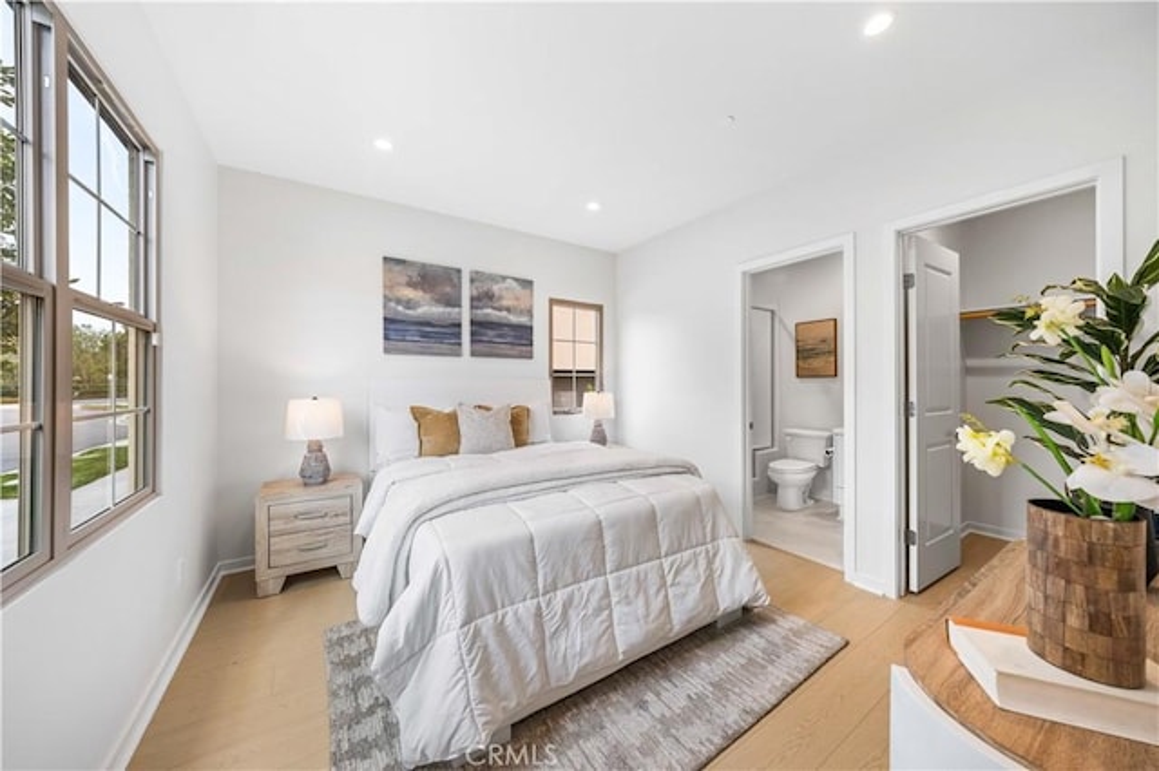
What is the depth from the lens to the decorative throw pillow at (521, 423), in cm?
352.1
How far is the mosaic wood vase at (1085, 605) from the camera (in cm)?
65.6
